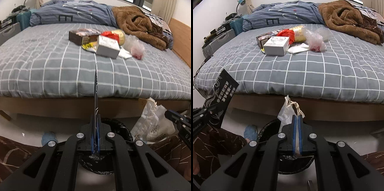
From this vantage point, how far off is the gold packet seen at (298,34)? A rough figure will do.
approximately 302 millimeters
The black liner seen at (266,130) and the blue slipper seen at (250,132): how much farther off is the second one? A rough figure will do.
approximately 185 millimeters
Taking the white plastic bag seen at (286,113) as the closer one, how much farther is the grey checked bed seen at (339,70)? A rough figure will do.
approximately 79 millimeters
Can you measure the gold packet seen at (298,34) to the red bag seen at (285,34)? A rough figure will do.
approximately 60 millimeters
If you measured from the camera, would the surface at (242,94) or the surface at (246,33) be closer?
the surface at (242,94)
